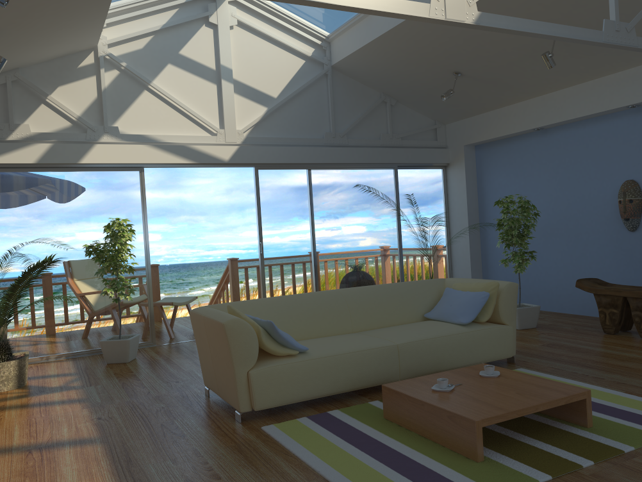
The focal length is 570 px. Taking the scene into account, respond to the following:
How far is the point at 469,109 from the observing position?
7.43 m

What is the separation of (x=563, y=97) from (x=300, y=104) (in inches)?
120

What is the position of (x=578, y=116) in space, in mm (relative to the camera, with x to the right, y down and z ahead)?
(2790, -1348, 6150)

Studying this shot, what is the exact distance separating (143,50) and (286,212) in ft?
7.98

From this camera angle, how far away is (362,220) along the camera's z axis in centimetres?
747

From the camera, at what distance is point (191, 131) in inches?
256

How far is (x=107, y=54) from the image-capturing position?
238 inches

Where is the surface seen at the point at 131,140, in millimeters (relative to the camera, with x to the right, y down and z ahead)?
(-2046, -1084, 6144)

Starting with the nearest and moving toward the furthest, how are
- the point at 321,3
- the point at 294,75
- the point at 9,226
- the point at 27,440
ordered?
1. the point at 321,3
2. the point at 27,440
3. the point at 9,226
4. the point at 294,75

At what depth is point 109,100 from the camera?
610cm

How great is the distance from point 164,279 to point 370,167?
6964mm

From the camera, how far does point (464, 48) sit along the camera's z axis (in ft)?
19.8

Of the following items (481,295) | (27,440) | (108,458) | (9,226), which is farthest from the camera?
(9,226)

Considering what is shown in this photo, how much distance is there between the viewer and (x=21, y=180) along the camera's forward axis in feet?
18.8

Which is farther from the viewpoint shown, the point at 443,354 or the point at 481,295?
the point at 481,295

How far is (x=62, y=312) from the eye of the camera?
5878 millimetres

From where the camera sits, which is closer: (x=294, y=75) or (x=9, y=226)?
(x=9, y=226)

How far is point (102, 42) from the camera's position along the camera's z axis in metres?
6.01

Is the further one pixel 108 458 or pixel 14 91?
pixel 14 91

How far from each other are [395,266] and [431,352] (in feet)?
12.1

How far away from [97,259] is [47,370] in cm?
112

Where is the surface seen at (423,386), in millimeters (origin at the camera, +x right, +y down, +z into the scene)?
(592, 836, 3271)

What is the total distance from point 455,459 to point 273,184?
470 cm
